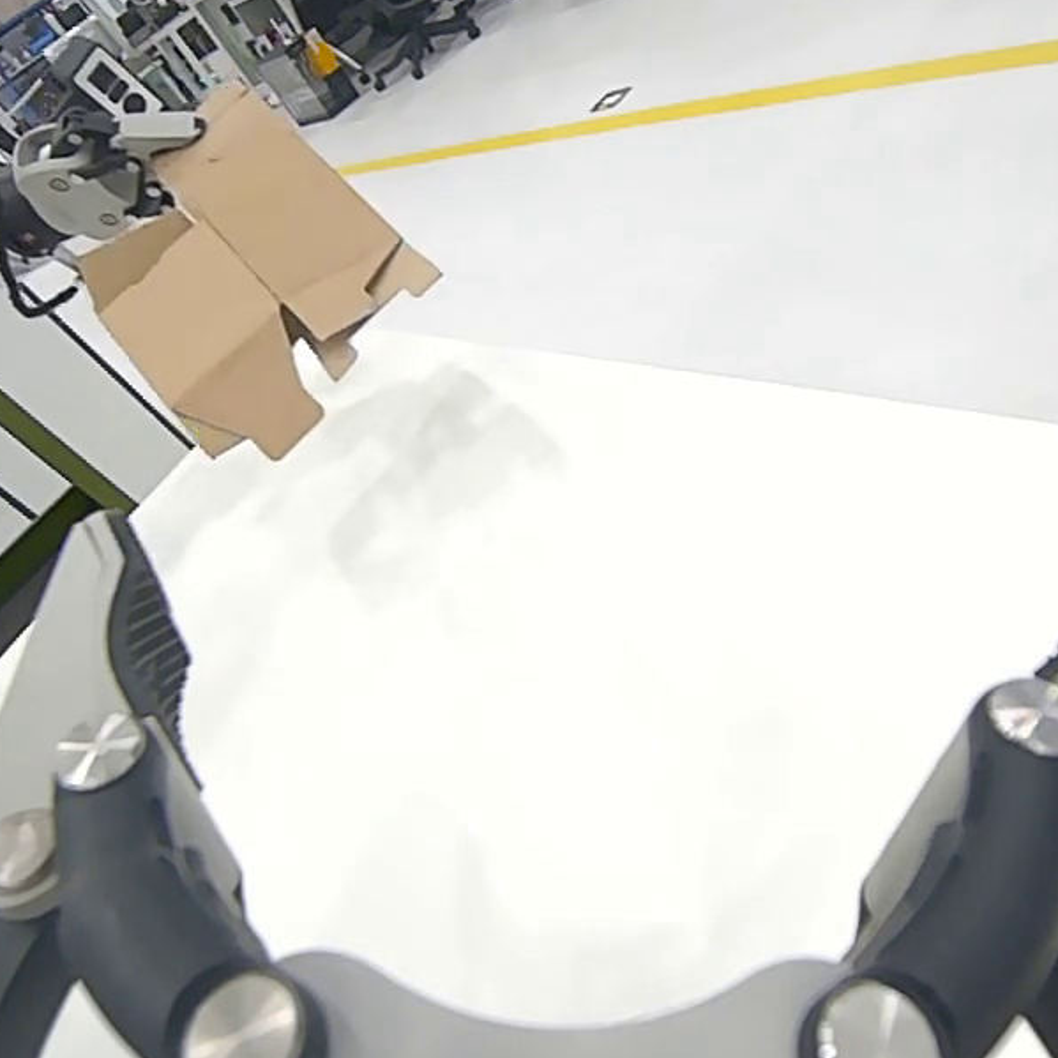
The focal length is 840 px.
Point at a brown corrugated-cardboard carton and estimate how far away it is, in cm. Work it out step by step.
Position in the image: (274, 248)
Edge pixels: (146, 377), (343, 180)
Size in the image = sqrt((343 - 146)**2 + (377 - 180)**2) = 279 px
True size ~ 15.7 cm
Depth = focal length * true size / size in the image = 840 * 15.7 / 279 = 47.3 cm
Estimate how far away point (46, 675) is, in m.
0.088
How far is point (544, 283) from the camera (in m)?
2.068
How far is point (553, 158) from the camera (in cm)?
256.9
